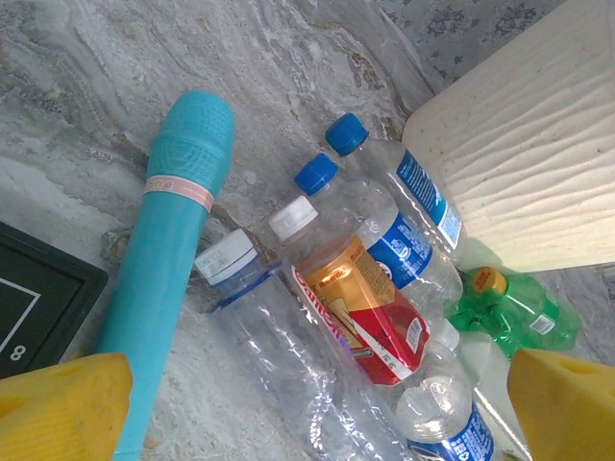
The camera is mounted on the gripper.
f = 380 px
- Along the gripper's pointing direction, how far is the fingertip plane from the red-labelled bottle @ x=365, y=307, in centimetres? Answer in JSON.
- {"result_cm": 11.7}
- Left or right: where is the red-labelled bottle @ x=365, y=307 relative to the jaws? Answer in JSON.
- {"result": "right"}
